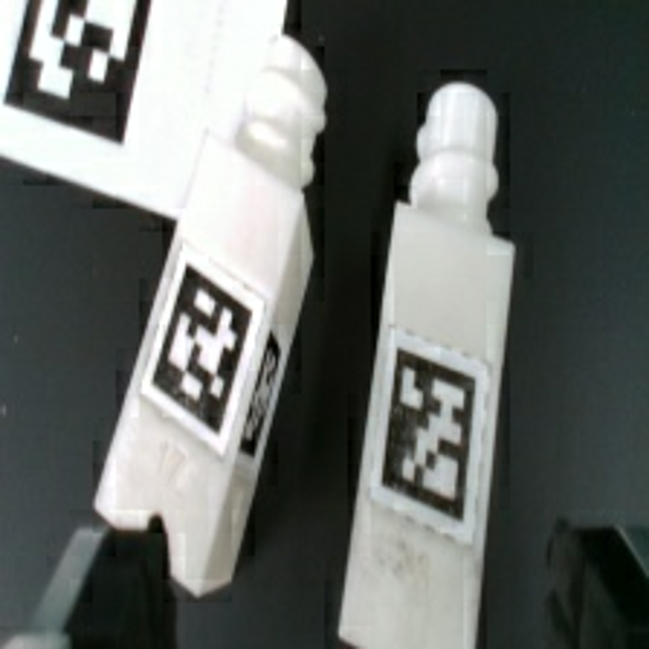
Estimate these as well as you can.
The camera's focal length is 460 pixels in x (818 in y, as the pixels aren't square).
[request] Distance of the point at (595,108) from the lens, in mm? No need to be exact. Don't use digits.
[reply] one hundred fifty-four millimetres
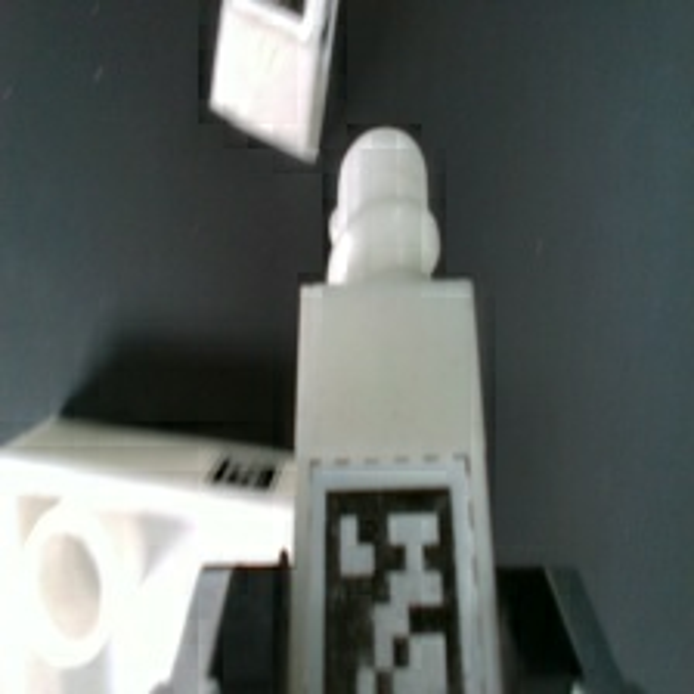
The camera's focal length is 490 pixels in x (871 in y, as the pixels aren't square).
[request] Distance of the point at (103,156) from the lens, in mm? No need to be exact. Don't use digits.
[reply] one hundred eighty-five millimetres
